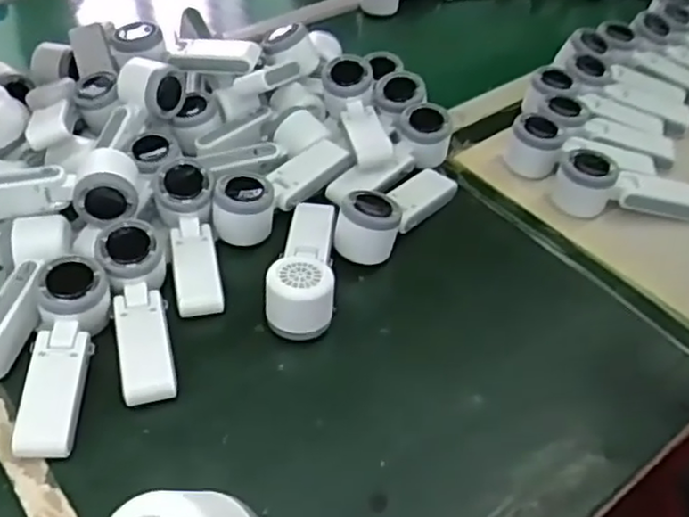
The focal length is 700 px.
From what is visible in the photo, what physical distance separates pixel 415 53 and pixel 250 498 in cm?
84.7

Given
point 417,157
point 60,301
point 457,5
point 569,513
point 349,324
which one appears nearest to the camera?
point 569,513

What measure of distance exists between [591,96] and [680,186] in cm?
17.8

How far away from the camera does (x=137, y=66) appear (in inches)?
28.75

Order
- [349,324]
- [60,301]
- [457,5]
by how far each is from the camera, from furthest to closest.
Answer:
1. [457,5]
2. [349,324]
3. [60,301]

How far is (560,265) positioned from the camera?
2.290ft

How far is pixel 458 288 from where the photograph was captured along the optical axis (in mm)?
732

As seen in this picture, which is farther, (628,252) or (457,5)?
(457,5)

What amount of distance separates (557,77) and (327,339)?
45.9 centimetres

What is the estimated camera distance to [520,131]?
2.556 feet

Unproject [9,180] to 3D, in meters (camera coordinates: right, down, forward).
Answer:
(-0.305, -0.071, 0.626)

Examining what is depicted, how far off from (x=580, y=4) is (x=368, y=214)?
770 mm

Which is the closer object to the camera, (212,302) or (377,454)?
(377,454)

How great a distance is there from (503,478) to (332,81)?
47.1 centimetres

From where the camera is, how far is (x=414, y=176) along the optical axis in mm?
748

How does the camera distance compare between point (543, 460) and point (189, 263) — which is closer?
point (543, 460)

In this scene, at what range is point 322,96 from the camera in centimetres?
83.3

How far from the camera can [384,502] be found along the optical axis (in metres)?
0.508

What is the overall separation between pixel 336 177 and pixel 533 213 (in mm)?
217

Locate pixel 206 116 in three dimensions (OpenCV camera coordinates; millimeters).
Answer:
(-154, -159, 776)

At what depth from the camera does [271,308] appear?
59.5 cm

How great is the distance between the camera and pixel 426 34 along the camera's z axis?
1.151m

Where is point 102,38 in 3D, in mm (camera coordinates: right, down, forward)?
(-289, -262, 826)
